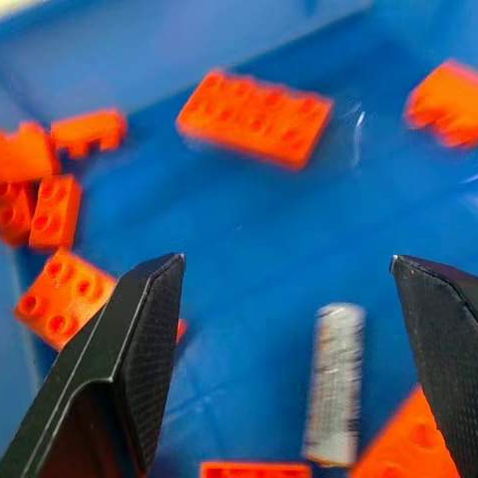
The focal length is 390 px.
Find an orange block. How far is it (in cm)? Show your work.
Location: (272, 121)
Opposite edges: (191, 96), (319, 136)
Size in the image = sqrt((319 - 191)^2 + (136 - 96)^2) = 134 px
Real size ≈ 6.3 cm
Depth = focal length * real size / size in the image = 390 * 6.3 / 134 = 18.3 cm
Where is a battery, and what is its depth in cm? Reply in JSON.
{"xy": [332, 428], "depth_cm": 12.3}
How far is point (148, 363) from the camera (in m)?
0.070
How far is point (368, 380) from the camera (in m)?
0.135
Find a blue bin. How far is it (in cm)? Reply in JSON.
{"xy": [279, 243], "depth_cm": 16.3}
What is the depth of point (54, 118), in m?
0.189
